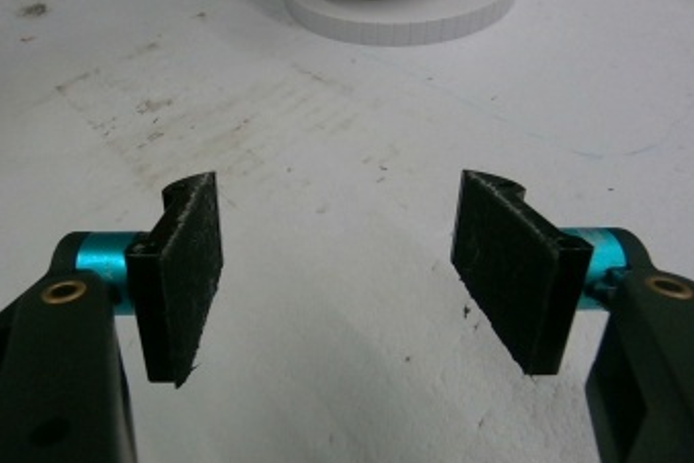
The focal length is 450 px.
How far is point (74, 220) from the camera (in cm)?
21.0
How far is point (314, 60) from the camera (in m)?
0.28
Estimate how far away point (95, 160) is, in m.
0.24
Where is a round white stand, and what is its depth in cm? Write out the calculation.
Location: (443, 11)
Opposite edges: (293, 15), (502, 15)
Size in pixels = 502 - 293 = 209 px
True size ≈ 13.9 cm
Distance = focal length · true size / size in pixels = 450 · 13.9 / 209 = 29.9 cm
